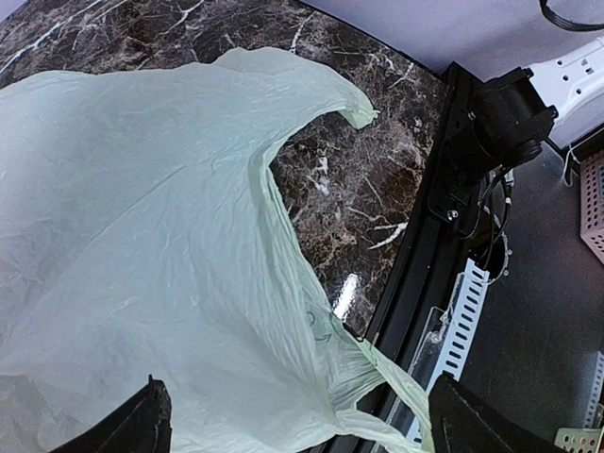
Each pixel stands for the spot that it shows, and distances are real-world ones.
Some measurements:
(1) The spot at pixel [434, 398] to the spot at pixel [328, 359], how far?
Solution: ~182 mm
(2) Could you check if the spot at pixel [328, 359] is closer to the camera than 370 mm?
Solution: yes
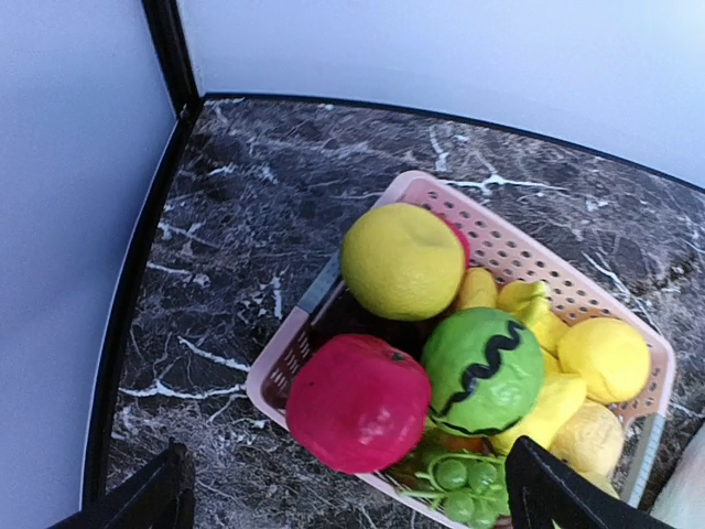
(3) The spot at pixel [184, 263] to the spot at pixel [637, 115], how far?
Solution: ~607 mm
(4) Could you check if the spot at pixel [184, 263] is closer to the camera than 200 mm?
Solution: no
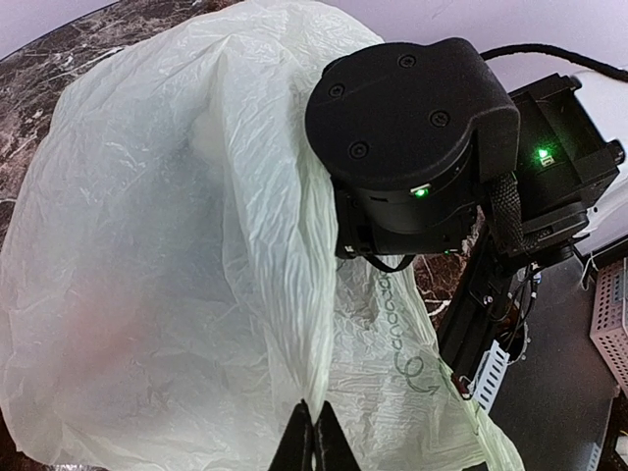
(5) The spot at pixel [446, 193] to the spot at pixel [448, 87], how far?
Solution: ~36 mm
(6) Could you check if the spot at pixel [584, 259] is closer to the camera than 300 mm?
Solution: no
